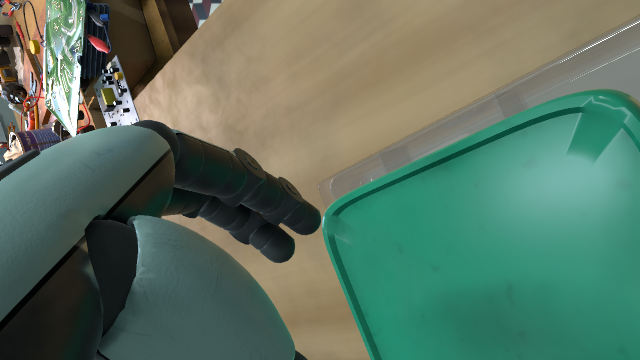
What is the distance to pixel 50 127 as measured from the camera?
1215mm

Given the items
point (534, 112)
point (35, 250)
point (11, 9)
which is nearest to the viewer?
point (35, 250)

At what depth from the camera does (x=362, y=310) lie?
26.9cm

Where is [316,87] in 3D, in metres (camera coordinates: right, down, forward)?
(-0.003, -0.083, 0.451)

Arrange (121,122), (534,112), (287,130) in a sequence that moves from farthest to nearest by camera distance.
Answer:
(121,122) > (287,130) > (534,112)

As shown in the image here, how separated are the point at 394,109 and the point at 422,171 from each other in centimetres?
18.2

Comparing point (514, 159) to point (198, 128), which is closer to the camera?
point (514, 159)

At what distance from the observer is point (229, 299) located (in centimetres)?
7.9

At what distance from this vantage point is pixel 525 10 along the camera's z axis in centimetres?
31.0

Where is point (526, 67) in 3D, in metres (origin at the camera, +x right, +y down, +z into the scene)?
(0.131, -0.071, 0.317)

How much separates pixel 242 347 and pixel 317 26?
38.9 cm

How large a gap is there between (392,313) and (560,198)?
0.107 meters

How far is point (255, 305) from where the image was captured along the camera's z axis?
83mm

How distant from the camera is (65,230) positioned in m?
0.069

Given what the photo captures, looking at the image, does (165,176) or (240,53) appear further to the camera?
(240,53)

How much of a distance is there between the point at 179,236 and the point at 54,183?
2.0 cm

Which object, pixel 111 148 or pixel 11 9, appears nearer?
pixel 111 148

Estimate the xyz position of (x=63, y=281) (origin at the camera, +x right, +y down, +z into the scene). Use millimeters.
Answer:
(-33, 13, 64)

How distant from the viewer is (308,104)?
46.3cm

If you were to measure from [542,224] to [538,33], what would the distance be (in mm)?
168

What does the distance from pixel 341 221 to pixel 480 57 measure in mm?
160

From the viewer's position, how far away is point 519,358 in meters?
0.208

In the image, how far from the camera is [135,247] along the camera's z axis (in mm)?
76
